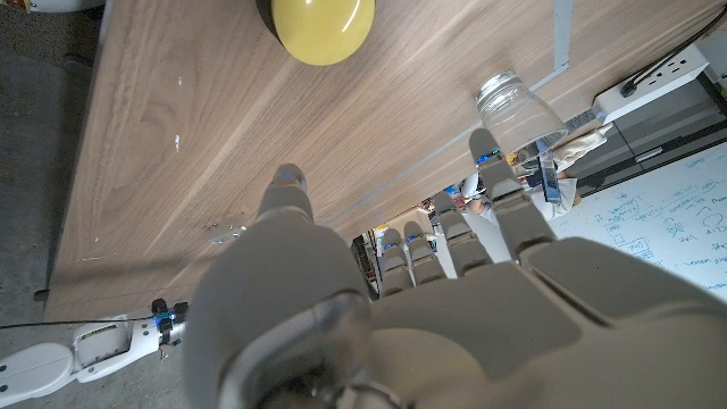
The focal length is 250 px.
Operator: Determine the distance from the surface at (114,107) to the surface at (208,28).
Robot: Best guess: 11.1 cm.
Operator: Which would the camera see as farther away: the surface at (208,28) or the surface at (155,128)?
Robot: Looks like the surface at (155,128).
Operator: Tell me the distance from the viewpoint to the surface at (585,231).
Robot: It's 170.6 cm away.
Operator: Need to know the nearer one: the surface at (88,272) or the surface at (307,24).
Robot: Looks like the surface at (307,24).
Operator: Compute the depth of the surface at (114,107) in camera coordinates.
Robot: 21.6 cm, roughly.
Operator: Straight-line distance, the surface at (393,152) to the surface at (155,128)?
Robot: Roughly 33.0 cm.
